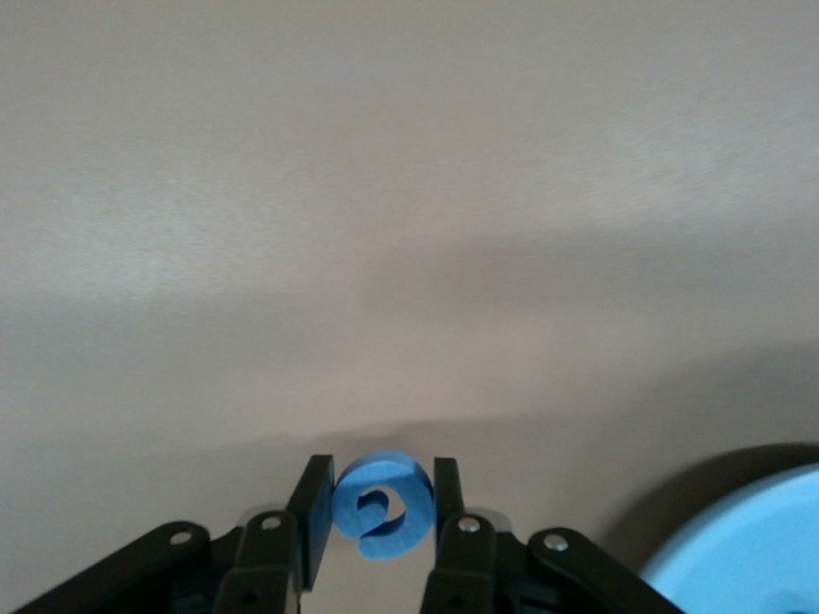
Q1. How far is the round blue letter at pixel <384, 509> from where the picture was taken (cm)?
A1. From the viewpoint of this photo, the round blue letter at pixel <384, 509> is 14.6 cm away.

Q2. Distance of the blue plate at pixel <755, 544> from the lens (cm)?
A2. The distance from the camera to the blue plate at pixel <755, 544> is 18.7 cm.

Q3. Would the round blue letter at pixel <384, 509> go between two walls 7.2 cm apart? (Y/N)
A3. Y

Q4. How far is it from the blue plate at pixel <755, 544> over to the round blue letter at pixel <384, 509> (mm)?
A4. A straight line from the blue plate at pixel <755, 544> to the round blue letter at pixel <384, 509> would be 148 mm long.

